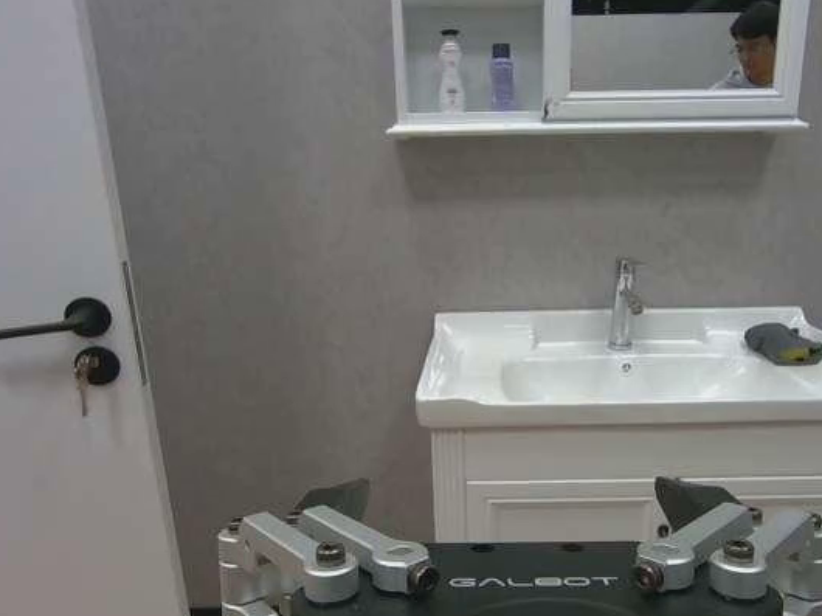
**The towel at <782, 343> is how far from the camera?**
about 1.183 meters

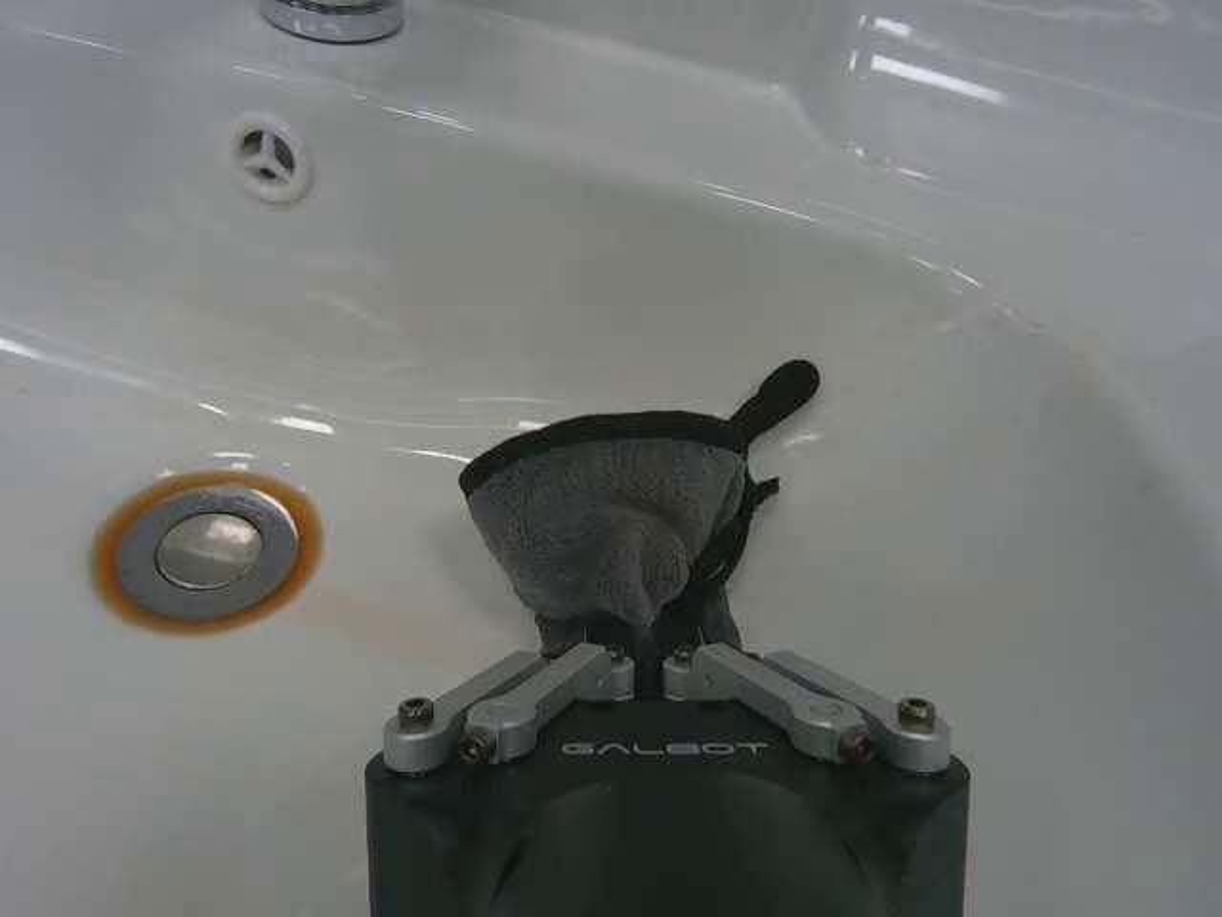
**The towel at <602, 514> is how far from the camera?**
about 0.207 meters

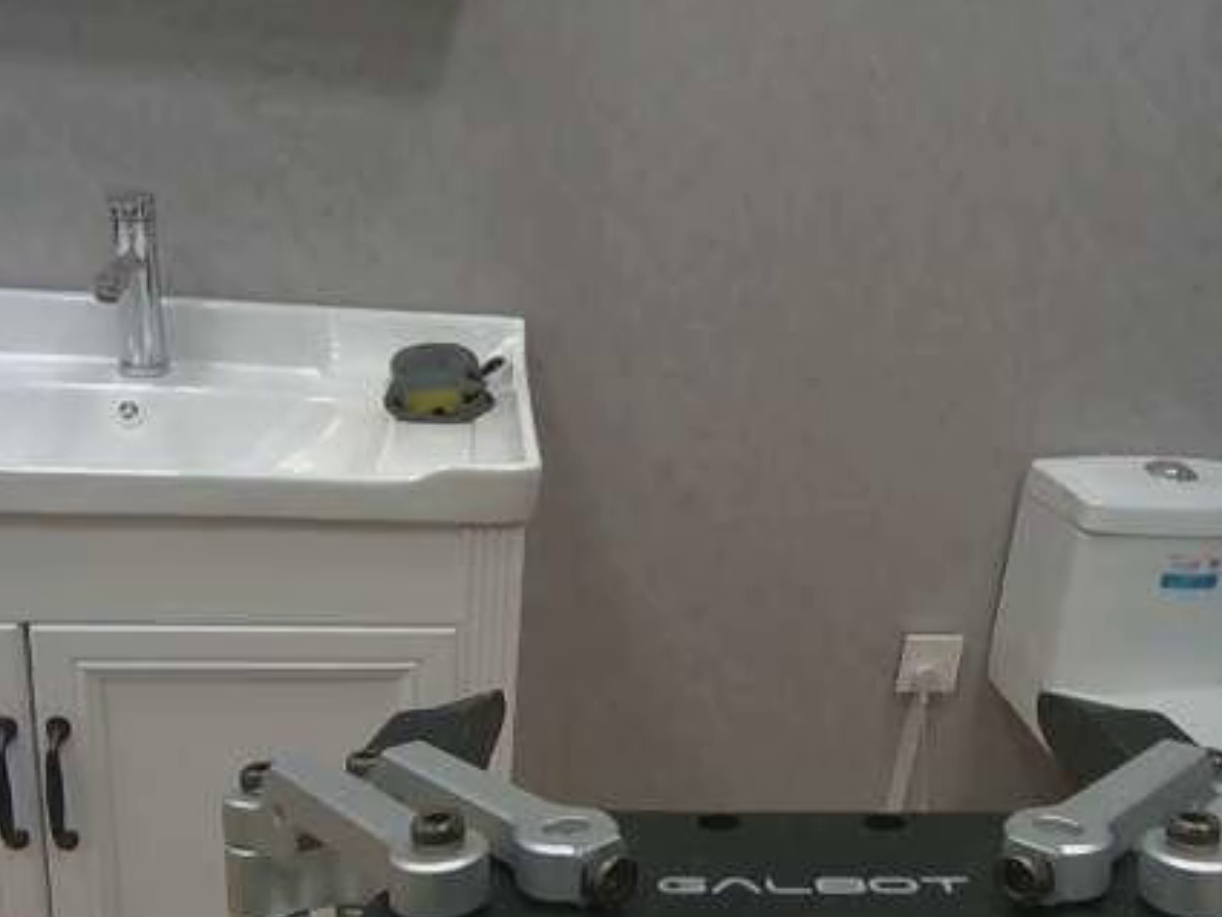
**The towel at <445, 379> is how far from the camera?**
about 1.136 meters

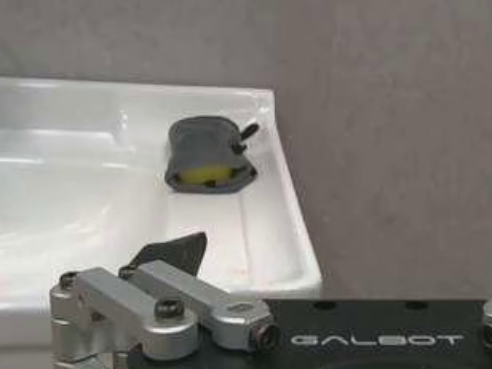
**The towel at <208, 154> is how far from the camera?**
about 0.742 meters

